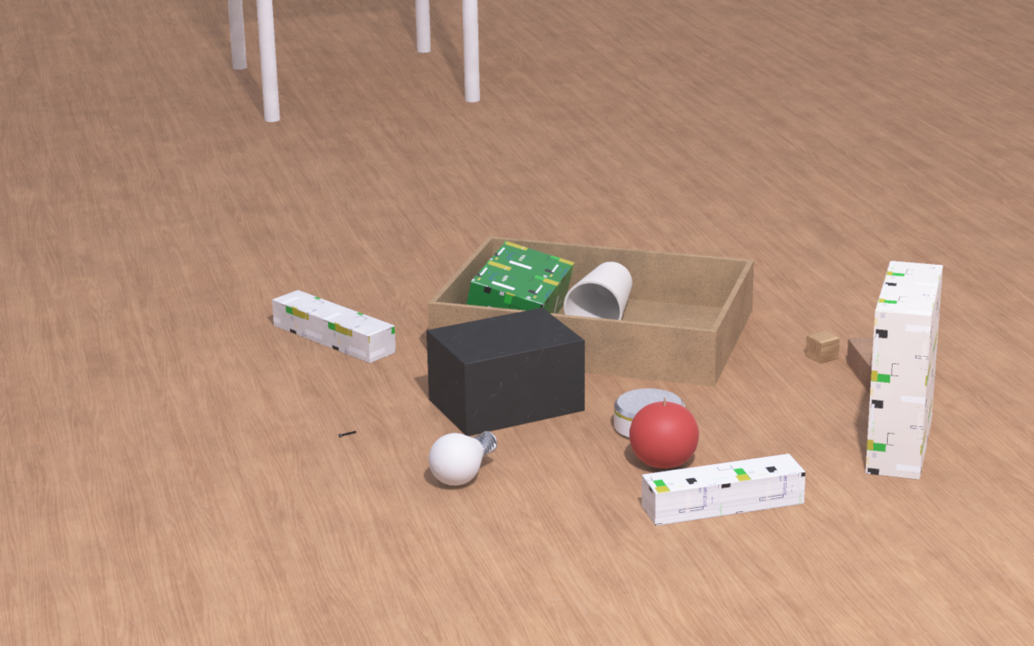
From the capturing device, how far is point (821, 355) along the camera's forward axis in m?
2.510

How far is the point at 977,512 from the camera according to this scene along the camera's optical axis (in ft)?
7.018

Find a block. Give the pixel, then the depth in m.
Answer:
[822, 346], 2.505 m

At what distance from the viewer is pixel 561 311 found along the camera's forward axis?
8.808ft

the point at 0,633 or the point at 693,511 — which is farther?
the point at 693,511

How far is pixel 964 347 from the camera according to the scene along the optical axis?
255.5 cm

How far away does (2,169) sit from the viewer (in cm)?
331.5

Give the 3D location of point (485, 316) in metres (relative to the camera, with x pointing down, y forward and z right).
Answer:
(-0.008, 2.512, -0.040)

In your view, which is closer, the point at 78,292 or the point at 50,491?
the point at 50,491

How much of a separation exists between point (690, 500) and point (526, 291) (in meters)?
0.534

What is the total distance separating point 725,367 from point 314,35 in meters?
1.881

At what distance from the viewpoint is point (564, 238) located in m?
2.959

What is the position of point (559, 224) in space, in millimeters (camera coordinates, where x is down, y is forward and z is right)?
(-154, 3020, 66)

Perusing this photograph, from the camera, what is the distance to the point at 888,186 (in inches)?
124.30

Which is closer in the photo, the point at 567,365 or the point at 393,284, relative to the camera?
the point at 567,365

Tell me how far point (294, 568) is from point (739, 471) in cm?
50.0

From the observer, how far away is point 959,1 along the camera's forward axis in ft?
14.162

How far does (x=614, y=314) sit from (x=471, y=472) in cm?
50.9
